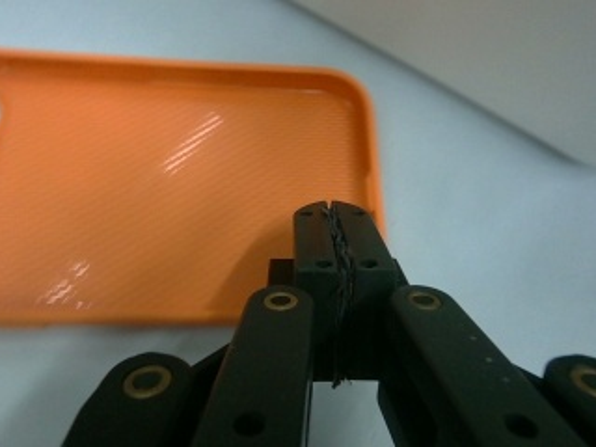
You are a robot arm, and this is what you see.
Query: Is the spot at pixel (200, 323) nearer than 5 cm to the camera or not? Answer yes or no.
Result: no
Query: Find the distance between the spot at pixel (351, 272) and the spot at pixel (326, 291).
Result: 0.6 cm or so.
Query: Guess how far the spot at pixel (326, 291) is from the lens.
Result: Approximately 7.5 cm.
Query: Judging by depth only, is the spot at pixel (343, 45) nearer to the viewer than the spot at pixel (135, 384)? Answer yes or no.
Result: no
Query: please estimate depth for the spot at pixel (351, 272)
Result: Its depth is about 7.6 cm.
